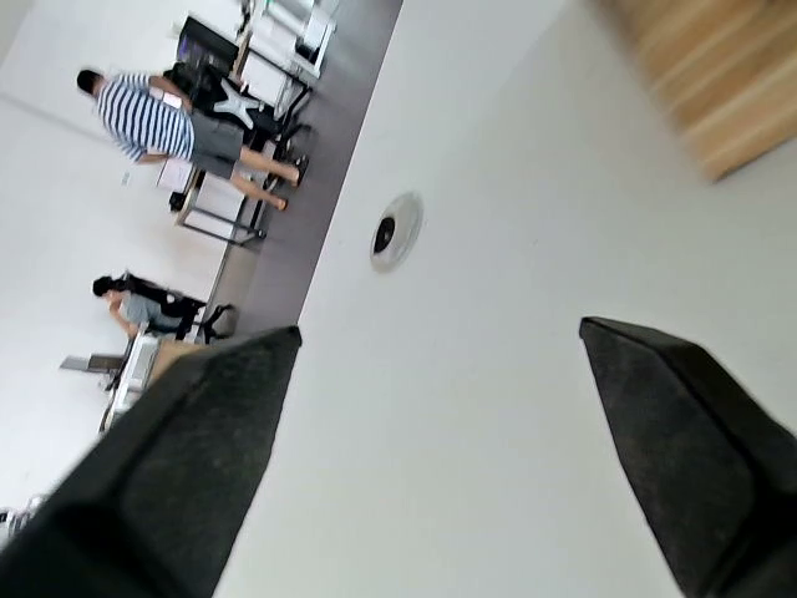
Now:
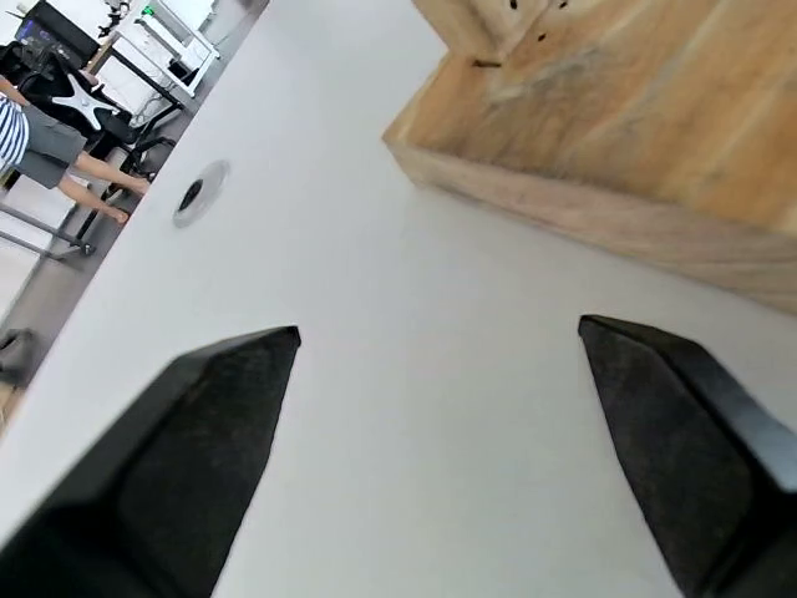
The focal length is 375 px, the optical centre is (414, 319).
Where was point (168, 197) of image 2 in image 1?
[358, 230]
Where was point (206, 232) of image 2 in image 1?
[411, 281]
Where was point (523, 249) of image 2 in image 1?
out of view
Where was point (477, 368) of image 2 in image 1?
out of view
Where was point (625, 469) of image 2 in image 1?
on the gripper
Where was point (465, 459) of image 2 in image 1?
out of view
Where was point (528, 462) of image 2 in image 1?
out of view
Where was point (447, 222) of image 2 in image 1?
out of view
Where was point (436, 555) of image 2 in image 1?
out of view
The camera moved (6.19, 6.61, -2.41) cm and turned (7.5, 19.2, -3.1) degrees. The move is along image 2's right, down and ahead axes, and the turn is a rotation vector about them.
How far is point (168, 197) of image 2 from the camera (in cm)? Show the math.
In image 1: (358, 230)
Lens distortion: small
With the camera's turn undone = (358, 230) rotated by (-7.5, -19.2, 3.1) degrees = (225, 267)
Parallax in y = 267 - 197 = 70 px
Pixels from centre = 267 - 319 = -52 px
Depth = (focal length * move down - pixels from centre * move ahead) / parallax = (375 * 6.61 - (-52) * (-2.41)) / 70 = (2478.75 - 125.32) / 70 = 2353.43 / 70 = 33.6 cm
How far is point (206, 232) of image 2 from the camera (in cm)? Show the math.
In image 1: (411, 281)
Lens distortion: small
With the camera's turn undone = (411, 281) rotated by (-7.5, -19.2, 3.1) degrees = (281, 326)
Parallax in y = 326 - 232 = 94 px
Pixels from centre = 326 - 319 = 7 px
Depth = (focal length * move down - pixels from centre * move ahead) / parallax = (375 * 6.61 - 7 * (-2.41)) / 94 = (2478.75 - (-16.87)) / 94 = 2495.62 / 94 = 26.5 cm
